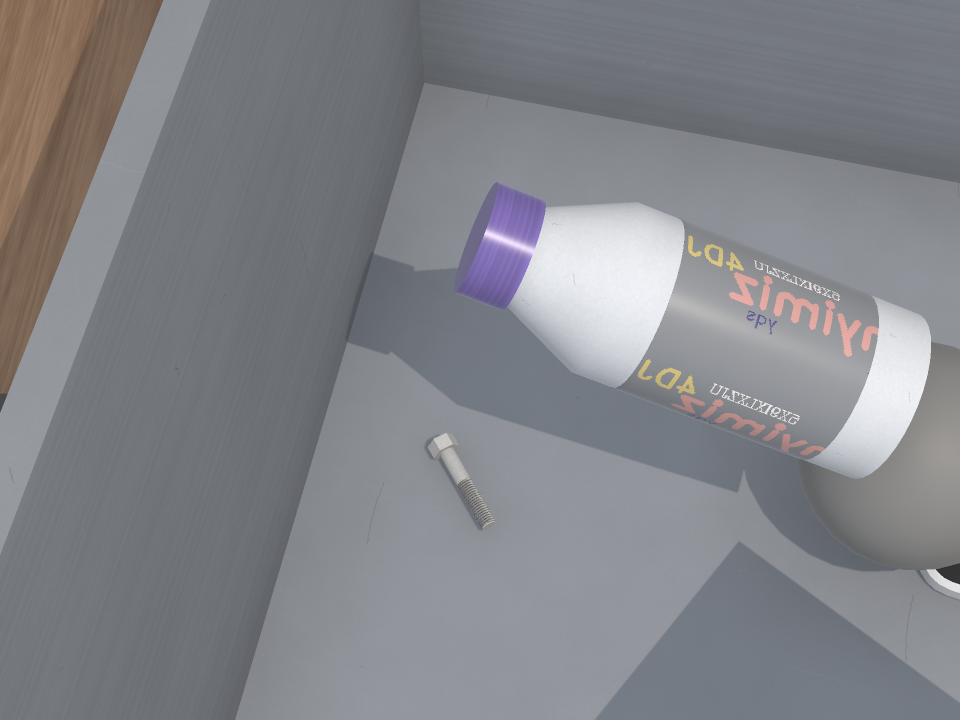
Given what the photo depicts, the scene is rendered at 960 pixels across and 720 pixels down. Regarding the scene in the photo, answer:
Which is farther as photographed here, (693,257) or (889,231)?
(889,231)

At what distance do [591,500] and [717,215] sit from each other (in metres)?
0.11

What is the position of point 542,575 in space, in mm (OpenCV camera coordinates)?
(19, 66, 480)

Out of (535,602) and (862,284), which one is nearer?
(535,602)

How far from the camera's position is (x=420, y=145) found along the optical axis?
1.797 ft

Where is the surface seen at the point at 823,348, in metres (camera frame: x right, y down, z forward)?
(0.085, -0.003, 0.390)

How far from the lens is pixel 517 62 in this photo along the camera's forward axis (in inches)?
21.11

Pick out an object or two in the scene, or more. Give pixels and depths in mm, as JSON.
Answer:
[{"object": "bottle", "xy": [704, 325], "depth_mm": 385}]

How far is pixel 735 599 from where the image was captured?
47.6 centimetres

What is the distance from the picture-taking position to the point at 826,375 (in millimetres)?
390

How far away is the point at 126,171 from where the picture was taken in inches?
11.31

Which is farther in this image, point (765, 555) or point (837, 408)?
point (765, 555)

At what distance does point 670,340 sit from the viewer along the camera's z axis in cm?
38.6

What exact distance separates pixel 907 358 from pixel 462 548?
15.5cm

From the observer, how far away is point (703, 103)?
0.53 m

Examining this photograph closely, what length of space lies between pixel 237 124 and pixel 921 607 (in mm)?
262

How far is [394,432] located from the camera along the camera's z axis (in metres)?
0.50

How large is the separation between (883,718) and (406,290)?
0.20m
